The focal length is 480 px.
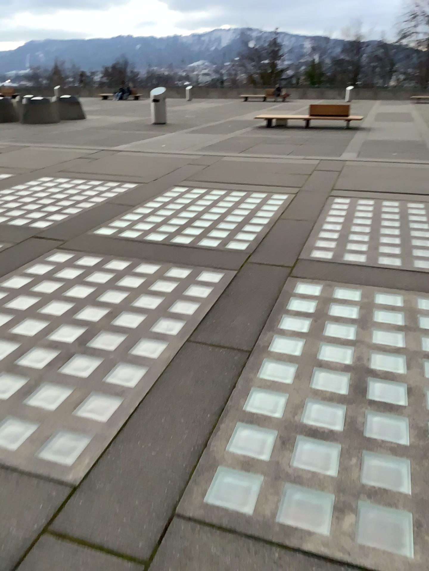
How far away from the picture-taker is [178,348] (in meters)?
2.70

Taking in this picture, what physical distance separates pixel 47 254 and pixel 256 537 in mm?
3159

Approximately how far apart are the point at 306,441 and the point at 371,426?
0.31 metres

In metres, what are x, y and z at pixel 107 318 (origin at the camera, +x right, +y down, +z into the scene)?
(-0.67, 0.25, 3.02)

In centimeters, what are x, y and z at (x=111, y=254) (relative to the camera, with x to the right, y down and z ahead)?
(-87, -21, 408)

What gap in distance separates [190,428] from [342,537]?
0.76m

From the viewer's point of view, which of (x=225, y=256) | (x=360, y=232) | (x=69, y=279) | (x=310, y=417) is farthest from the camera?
(x=360, y=232)

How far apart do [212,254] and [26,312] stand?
1585 mm

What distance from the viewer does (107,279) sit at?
11.8 feet

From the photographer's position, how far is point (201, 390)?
2342 millimetres

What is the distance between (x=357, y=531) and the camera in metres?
1.63

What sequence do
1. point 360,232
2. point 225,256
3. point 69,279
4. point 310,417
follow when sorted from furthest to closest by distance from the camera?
point 360,232, point 225,256, point 69,279, point 310,417

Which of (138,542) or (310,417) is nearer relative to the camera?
(138,542)

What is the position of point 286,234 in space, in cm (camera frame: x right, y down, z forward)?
(68, -43, 450)

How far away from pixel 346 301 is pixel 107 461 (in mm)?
1969

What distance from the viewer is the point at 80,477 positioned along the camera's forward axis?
72.6 inches

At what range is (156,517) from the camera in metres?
1.68

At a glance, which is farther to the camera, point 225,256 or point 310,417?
point 225,256

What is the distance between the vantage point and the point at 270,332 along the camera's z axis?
2871mm

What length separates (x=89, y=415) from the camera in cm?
219

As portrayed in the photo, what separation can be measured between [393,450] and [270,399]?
1.91 feet

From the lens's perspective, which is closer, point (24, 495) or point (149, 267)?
point (24, 495)

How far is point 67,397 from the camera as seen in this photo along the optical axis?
7.57ft
